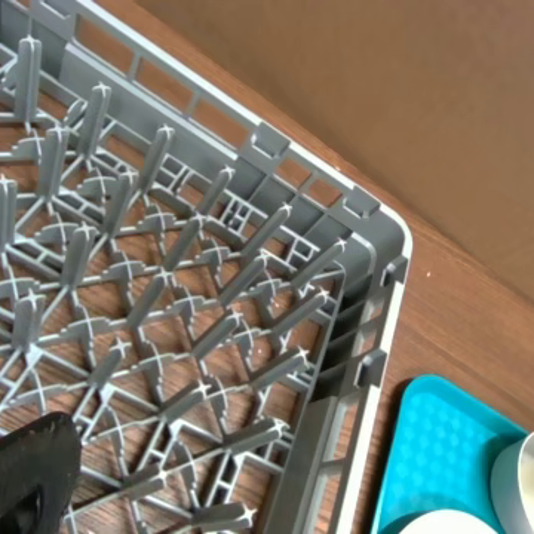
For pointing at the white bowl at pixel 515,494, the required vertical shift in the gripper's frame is down.
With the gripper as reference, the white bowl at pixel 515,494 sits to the right.
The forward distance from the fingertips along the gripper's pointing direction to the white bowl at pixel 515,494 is 0.23 m.
